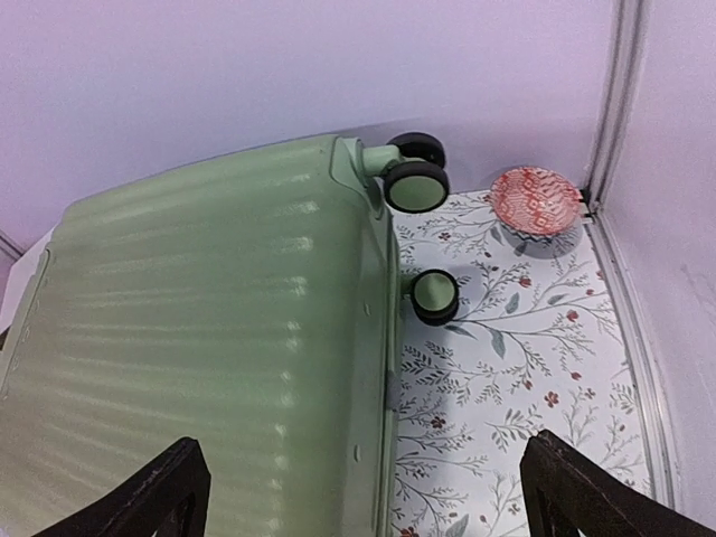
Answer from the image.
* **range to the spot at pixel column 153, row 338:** 227 mm
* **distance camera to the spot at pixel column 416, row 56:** 372 mm
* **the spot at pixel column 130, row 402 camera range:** 204 mm
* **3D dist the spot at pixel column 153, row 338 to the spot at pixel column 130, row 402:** 46 mm
